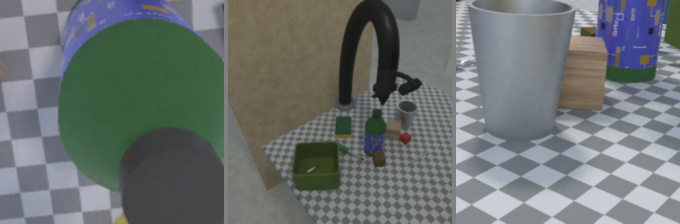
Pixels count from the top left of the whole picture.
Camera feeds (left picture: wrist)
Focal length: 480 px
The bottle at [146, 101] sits 15cm from the camera.
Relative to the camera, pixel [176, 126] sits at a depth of 14cm.
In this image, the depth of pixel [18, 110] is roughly 31cm.
